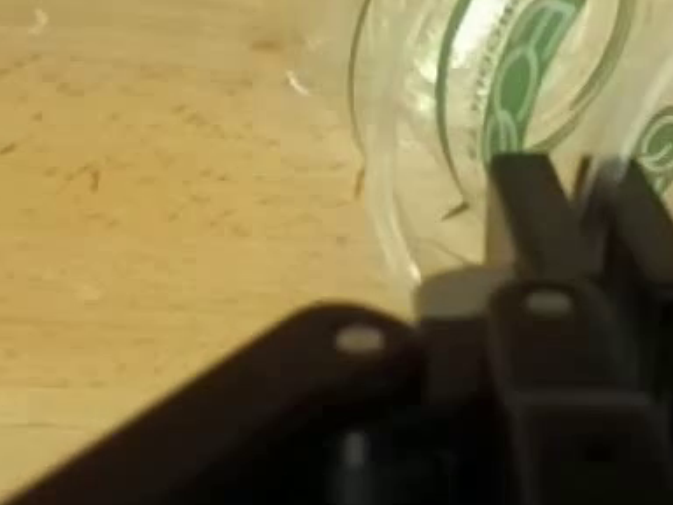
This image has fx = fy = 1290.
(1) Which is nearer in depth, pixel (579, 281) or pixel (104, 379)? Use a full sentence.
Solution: Between pixel (579, 281) and pixel (104, 379), the one that comes first in depth is pixel (579, 281).
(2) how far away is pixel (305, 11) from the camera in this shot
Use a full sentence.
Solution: From where the picture was taken, pixel (305, 11) is about 11.3 in away.
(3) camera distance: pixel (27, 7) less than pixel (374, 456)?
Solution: No.
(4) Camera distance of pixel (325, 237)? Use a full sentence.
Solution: The estimated depth of pixel (325, 237) from the camera is 12.3 in.
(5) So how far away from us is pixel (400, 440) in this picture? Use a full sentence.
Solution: The scene depth at pixel (400, 440) is 4.7 in.
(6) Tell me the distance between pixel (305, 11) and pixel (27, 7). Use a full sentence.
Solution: The distance separating pixel (305, 11) and pixel (27, 7) is roughly 2.4 in.
